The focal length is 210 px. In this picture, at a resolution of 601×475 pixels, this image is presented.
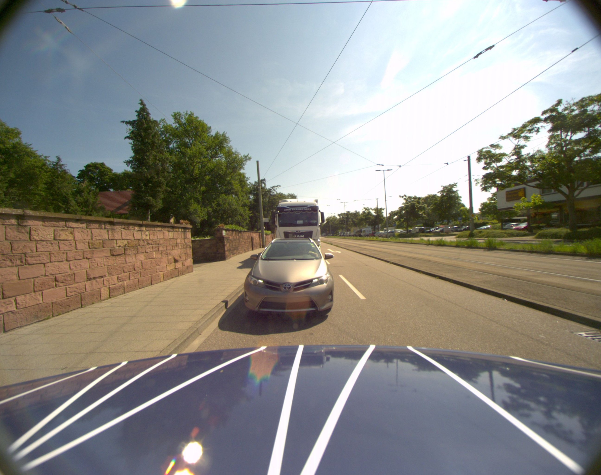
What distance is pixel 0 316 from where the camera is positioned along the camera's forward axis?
3.25m

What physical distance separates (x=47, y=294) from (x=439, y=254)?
15935mm

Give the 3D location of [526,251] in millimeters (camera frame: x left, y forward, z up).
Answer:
(-11331, 10629, -579)

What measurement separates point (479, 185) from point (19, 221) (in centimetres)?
3029

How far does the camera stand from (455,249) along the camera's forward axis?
14792 millimetres

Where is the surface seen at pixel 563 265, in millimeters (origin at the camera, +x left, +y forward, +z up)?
(-9702, 7816, -966)

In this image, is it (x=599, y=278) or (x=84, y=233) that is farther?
(x=599, y=278)

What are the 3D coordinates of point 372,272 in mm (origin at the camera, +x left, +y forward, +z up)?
(-3016, 9003, -1381)

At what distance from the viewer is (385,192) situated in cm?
2971

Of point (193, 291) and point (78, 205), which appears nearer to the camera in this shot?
point (193, 291)

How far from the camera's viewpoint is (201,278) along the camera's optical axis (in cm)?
831

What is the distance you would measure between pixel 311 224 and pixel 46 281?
933cm

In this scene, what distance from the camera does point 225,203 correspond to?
98.1ft

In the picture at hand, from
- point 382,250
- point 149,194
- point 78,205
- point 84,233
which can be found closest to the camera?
point 84,233

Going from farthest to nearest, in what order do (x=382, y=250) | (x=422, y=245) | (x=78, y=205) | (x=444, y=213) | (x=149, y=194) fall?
1. (x=444, y=213)
2. (x=78, y=205)
3. (x=422, y=245)
4. (x=382, y=250)
5. (x=149, y=194)

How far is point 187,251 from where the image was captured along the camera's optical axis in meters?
8.60

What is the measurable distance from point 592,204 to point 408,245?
66.5 feet

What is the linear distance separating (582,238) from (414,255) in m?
14.2

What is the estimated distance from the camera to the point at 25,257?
358cm

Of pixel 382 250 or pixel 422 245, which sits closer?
pixel 382 250

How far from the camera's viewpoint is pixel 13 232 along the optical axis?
3455 millimetres

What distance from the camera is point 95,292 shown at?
4725 mm

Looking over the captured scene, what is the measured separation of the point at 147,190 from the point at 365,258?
15.6m
